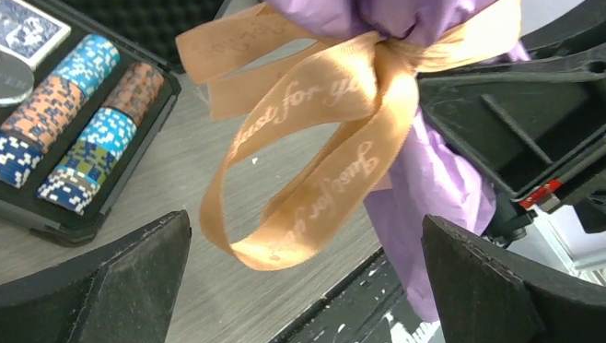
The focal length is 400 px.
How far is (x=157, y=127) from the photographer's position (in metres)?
0.420

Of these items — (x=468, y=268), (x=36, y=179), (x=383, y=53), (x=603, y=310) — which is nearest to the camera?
(x=603, y=310)

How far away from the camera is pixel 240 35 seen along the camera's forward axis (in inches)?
7.21

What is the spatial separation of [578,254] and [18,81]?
0.996 m

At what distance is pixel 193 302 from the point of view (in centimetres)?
41.0

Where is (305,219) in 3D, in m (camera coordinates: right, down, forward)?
(0.001, 0.017, 0.142)

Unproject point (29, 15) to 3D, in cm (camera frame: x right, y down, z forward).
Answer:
(-26.9, -15.3, 39.1)

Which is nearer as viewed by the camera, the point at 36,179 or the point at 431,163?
the point at 431,163

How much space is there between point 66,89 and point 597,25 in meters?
0.399

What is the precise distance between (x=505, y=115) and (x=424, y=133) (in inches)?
1.64

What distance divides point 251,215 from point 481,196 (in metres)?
0.337

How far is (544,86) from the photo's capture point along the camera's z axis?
0.167 m

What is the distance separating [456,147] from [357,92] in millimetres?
74

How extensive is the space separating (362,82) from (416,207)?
73 millimetres

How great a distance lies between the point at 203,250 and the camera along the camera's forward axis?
1.437 feet

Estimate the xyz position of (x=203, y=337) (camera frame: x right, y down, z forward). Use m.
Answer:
(-0.099, 0.166, 0.400)

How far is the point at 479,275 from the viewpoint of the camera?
0.097 metres

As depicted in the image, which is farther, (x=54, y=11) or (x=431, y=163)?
(x=54, y=11)

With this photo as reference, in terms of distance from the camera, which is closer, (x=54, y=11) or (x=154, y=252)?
(x=154, y=252)

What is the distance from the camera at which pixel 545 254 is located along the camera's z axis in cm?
78.5

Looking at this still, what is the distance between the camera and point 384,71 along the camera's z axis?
136 mm

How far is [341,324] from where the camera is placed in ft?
1.589

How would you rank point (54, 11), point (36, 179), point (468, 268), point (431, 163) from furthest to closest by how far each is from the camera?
point (54, 11) > point (36, 179) > point (431, 163) > point (468, 268)
